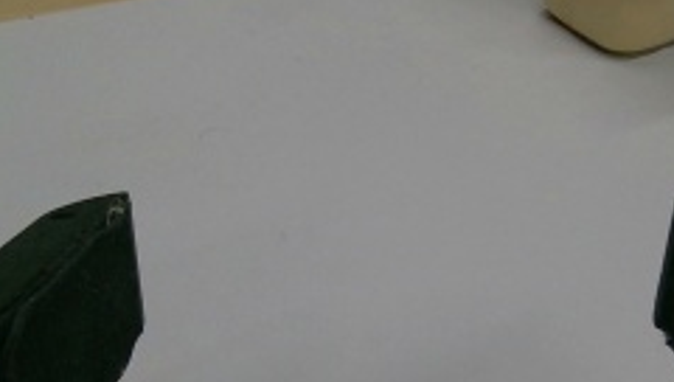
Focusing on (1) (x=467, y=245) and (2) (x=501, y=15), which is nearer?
(1) (x=467, y=245)

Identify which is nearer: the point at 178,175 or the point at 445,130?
the point at 178,175

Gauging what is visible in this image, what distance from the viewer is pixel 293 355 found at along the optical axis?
8.26 inches

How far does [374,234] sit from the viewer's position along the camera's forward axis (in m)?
0.26

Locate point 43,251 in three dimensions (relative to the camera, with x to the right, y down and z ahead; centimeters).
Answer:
(-3.8, 0.8, 8.0)

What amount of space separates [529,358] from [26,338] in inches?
7.25

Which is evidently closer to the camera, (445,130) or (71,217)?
(71,217)

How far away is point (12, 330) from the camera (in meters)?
0.07

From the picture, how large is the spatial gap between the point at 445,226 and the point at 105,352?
194 mm

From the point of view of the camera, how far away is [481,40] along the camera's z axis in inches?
15.28

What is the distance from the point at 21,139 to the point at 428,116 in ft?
0.65

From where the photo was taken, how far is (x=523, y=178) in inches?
11.36

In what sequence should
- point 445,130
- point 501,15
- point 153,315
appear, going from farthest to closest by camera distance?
point 501,15
point 445,130
point 153,315

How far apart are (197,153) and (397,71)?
129mm

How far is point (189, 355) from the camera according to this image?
208mm

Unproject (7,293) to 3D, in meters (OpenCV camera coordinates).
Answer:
(-0.037, 0.012, 0.070)

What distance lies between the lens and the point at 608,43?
1.235 ft

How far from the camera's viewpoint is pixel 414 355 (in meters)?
0.21

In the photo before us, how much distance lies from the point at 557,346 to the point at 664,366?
3.9cm

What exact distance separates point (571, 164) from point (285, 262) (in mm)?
155

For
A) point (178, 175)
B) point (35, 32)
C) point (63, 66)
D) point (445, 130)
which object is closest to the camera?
point (178, 175)

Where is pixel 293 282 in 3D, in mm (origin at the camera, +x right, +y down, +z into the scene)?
(-17, 35, 234)

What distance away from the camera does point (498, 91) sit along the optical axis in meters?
0.34
